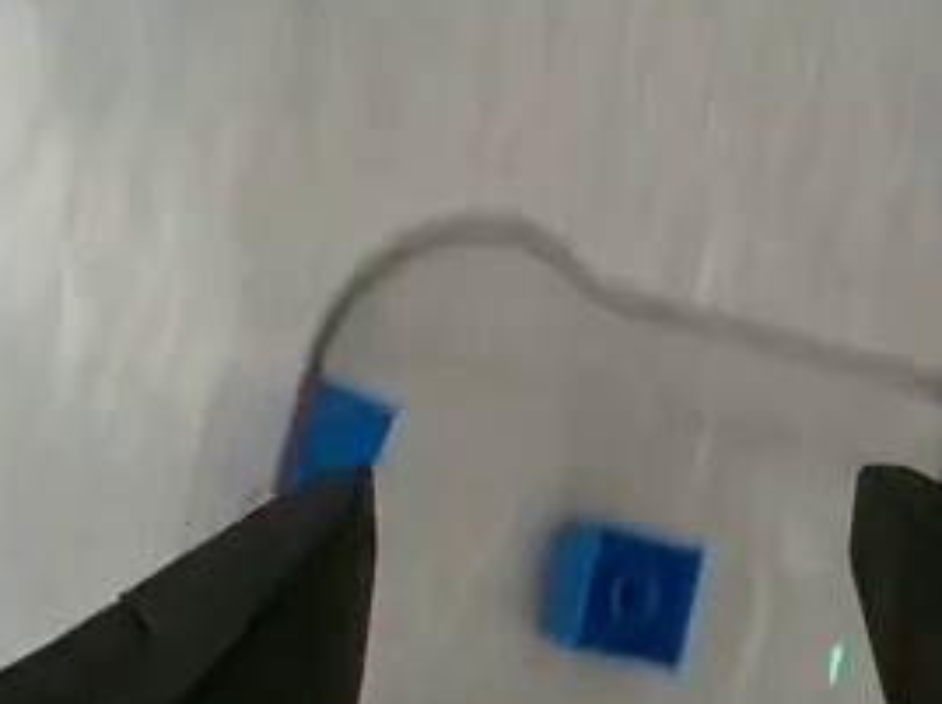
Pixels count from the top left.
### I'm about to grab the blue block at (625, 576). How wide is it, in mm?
approximately 38 mm

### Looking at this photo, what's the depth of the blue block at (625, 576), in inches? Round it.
approximately 11 in

